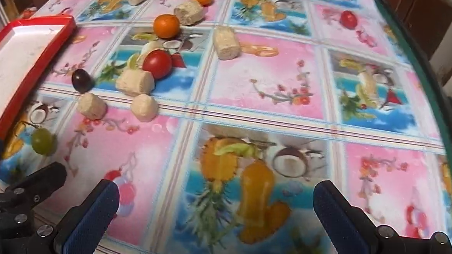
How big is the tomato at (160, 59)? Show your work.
Physical span ~ 2.8 cm
Edge pixels: (150, 73), (167, 52)
Span in the image = sqrt((167 - 150)**2 + (73 - 52)**2) = 27 px
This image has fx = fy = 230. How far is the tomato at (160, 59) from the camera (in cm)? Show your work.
Distance from the camera = focal length * physical span / span in the image = 230 * 2.8 / 27 = 23.9 cm
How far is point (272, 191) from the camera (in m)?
0.177
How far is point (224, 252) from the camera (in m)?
0.147
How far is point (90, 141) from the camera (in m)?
0.204
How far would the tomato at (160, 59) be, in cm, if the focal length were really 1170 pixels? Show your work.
Distance from the camera = focal length * physical span / span in the image = 1170 * 2.8 / 27 = 121.3 cm
